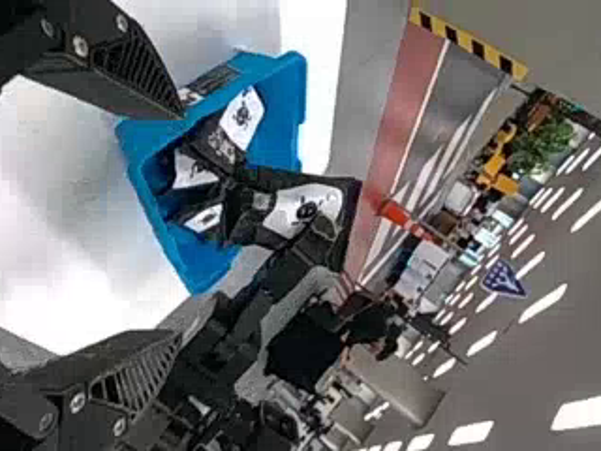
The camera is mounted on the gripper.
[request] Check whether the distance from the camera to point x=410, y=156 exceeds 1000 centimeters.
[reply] no
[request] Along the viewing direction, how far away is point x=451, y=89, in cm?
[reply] 435.3 centimeters
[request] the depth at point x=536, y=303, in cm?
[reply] 571.3 centimeters
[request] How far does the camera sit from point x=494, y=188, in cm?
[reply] 928.0 centimeters
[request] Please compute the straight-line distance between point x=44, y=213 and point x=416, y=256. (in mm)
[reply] 8241 millimeters
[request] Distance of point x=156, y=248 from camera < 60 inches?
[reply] yes
